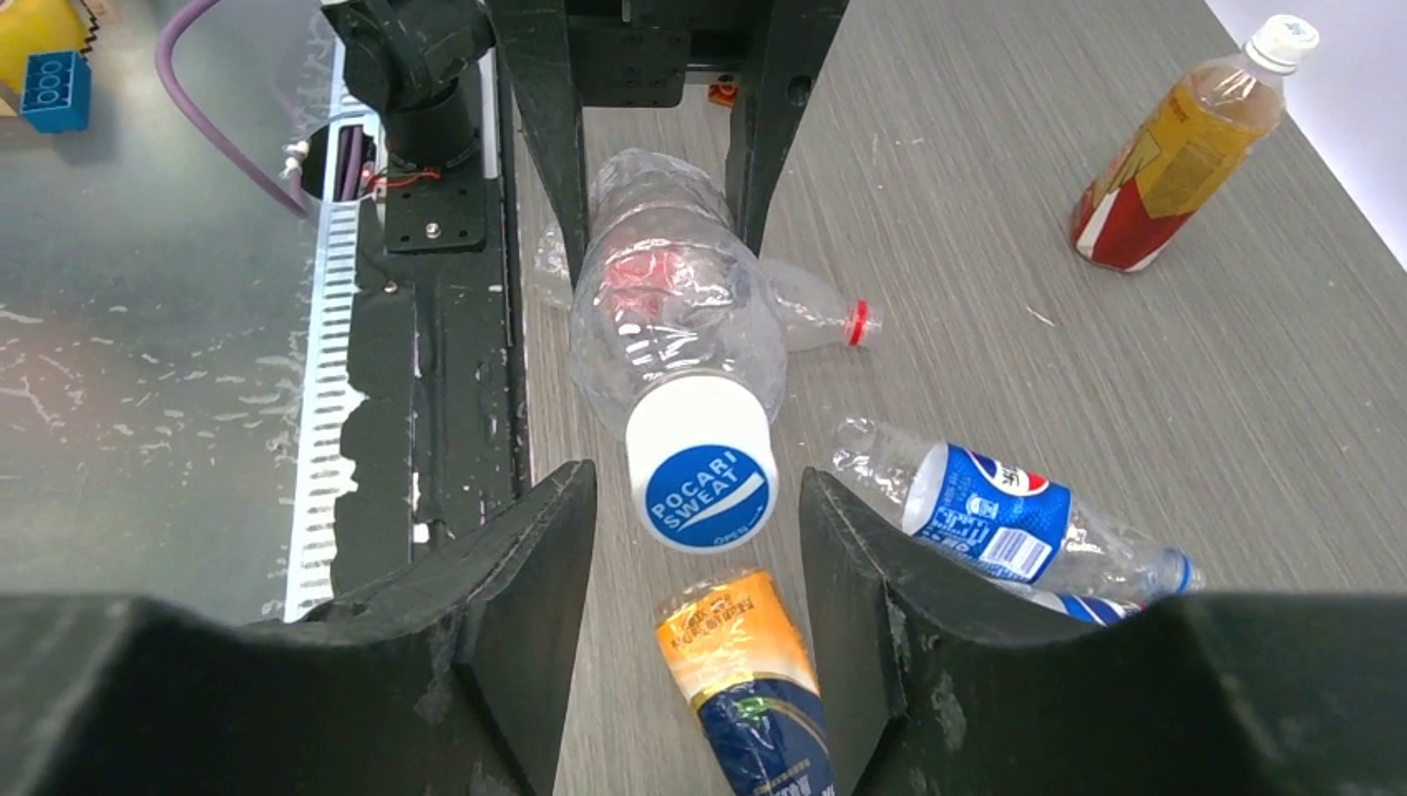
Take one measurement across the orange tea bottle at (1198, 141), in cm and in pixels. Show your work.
True size ≈ 6.2 cm
Endpoints: (1159, 106), (1232, 173)
Size in the image = sqrt((1232 - 1159)^2 + (173 - 106)^2) = 99 px
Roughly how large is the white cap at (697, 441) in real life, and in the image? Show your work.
True size ≈ 3.7 cm
Endpoints: (687, 375), (716, 552)
Size in the image = sqrt((716 - 687)^2 + (552 - 375)^2) = 179 px
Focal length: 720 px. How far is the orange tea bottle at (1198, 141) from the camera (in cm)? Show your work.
Distance from the camera = focal length * true size / size in the image = 720 * 6.2 / 99 = 45.1 cm
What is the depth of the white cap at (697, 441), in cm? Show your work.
Distance from the camera = focal length * true size / size in the image = 720 * 3.7 / 179 = 14.9 cm
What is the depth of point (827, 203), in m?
0.564
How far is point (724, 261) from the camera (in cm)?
19.0
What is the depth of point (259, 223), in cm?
51.2
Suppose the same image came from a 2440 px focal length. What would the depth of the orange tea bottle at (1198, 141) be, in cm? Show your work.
Distance from the camera = focal length * true size / size in the image = 2440 * 6.2 / 99 = 152.8 cm
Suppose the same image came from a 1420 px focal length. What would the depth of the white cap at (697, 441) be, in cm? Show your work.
Distance from the camera = focal length * true size / size in the image = 1420 * 3.7 / 179 = 29.4 cm
